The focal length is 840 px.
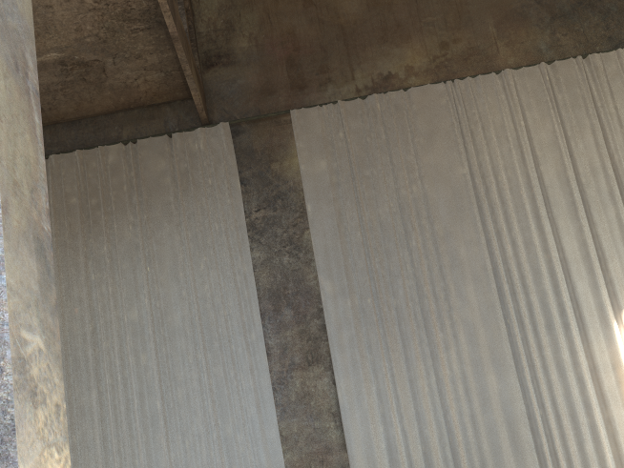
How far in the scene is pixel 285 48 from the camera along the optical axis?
1444 centimetres

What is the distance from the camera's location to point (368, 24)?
47.6 ft

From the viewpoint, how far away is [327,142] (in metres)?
13.4

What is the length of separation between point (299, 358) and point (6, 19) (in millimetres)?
8436

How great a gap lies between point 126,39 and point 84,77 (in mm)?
1058

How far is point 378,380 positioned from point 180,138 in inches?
198

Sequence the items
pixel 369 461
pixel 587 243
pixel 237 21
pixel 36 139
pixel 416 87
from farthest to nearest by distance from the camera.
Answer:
1. pixel 237 21
2. pixel 416 87
3. pixel 587 243
4. pixel 369 461
5. pixel 36 139

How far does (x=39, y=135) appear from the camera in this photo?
4381 millimetres

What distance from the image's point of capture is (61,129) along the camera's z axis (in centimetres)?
1410

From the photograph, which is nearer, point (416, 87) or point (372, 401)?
point (372, 401)

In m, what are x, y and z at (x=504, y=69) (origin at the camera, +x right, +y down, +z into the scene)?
(3.07, -2.59, 13.95)

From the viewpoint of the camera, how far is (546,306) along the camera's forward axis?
12.0 metres

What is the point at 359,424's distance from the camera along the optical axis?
451 inches

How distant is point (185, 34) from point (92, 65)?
148 cm

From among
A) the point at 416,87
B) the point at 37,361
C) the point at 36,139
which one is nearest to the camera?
the point at 37,361

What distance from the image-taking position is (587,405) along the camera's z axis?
11321 millimetres

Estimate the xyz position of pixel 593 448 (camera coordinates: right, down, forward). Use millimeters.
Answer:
(3849, 2904, 11091)

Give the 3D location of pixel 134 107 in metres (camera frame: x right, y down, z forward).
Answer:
(-2.88, -2.01, 14.12)

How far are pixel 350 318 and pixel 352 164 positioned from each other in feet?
8.22

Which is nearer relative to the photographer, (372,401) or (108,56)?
(372,401)

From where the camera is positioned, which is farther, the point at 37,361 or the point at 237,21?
the point at 237,21

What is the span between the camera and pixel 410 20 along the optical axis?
14.5m

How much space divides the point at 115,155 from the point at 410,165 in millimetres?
4626
